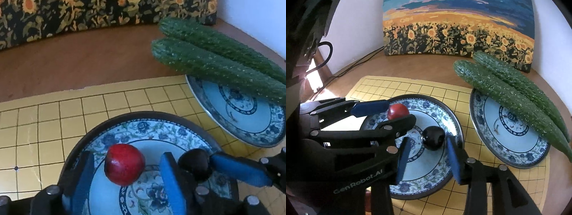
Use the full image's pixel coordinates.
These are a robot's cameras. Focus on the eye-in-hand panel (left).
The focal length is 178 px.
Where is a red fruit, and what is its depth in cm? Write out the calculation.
Pixel: (124, 164)
Edge pixels: (113, 182), (133, 146)
Apparent size = √((133 - 113)² + (182 - 146)²) = 41 px
True size ≈ 2.9 cm
Distance from the camera = focal length · true size / apparent size = 178 · 2.9 / 41 = 12.6 cm
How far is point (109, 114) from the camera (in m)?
0.175
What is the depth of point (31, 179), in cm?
12.7
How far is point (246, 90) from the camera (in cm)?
17.4
